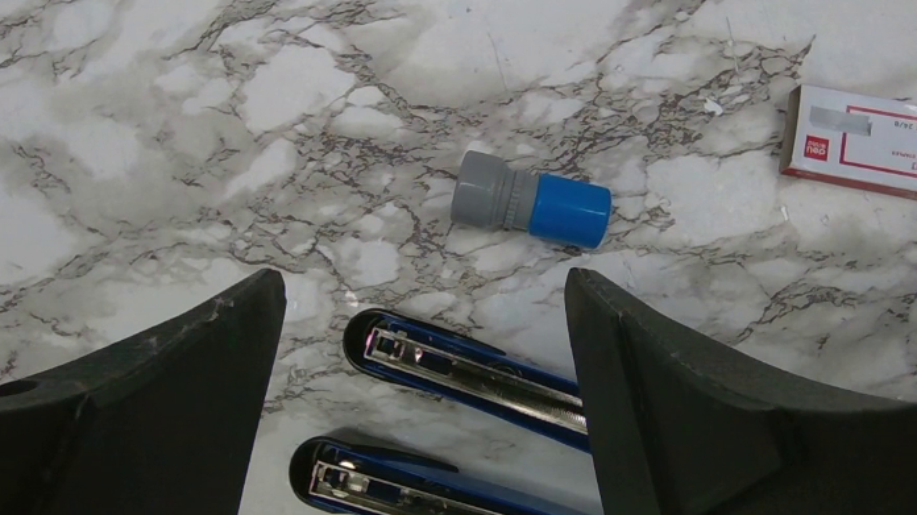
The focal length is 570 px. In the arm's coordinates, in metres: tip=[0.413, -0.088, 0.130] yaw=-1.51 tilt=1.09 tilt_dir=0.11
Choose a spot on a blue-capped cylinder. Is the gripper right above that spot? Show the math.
Blue-capped cylinder: pixel (552, 206)
Going straight down, the gripper lands at: (460, 303)
Gap right in the picture: about 0.041 m
Gap up in the picture: about 0.038 m
Picture right, in the arm's axes = (cos(yaw), sin(yaw)) = (cos(-1.51), sin(-1.51)) = (0.061, -0.998)
Picture up, in the arm's axes = (-sin(yaw), cos(yaw)) = (0.998, 0.061)
Move = gap right * picture right + gap up * picture up = 0.041 * (0.061, -0.998) + 0.038 * (0.998, 0.061) = (0.040, -0.039) m
Goal = tip + move = (0.413, -0.088) + (0.040, -0.039) = (0.453, -0.127) m
Distance to move = sqrt(0.040^2 + (-0.039)^2) = 0.056 m
Lined up (within 0.02 m)? 0.056 >= 0.02, so no
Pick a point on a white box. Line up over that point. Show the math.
White box: pixel (874, 144)
Going straight down, the gripper lands at: (460, 303)
Gap right in the picture: about 0.180 m
Gap up in the picture: about 0.065 m
Picture right, in the arm's axes = (cos(yaw), sin(yaw)) = (cos(-1.51), sin(-1.51)) = (0.061, -0.998)
Picture up, in the arm's axes = (-sin(yaw), cos(yaw)) = (0.998, 0.061)
Move = gap right * picture right + gap up * picture up = 0.180 * (0.061, -0.998) + 0.065 * (0.998, 0.061) = (0.076, -0.176) m
Goal = tip + move = (0.413, -0.088) + (0.076, -0.176) = (0.489, -0.264) m
Distance to move = sqrt(0.076^2 + (-0.176)^2) = 0.192 m
Lined up already (within 0.02 m)? 0.192 >= 0.02, so no
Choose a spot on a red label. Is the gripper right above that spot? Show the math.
Red label: pixel (816, 142)
Going straight down, the gripper lands at: (460, 303)
Gap right in the picture: about 0.156 m
Gap up in the picture: about 0.066 m
Picture right, in the arm's axes = (cos(yaw), sin(yaw)) = (cos(-1.51), sin(-1.51)) = (0.061, -0.998)
Picture up, in the arm's axes = (-sin(yaw), cos(yaw)) = (0.998, 0.061)
Move = gap right * picture right + gap up * picture up = 0.156 * (0.061, -0.998) + 0.066 * (0.998, 0.061) = (0.075, -0.152) m
Goal = tip + move = (0.413, -0.088) + (0.075, -0.152) = (0.488, -0.240) m
Distance to move = sqrt(0.075^2 + (-0.152)^2) = 0.169 m
Lined up (within 0.02 m)? 0.169 >= 0.02, so no
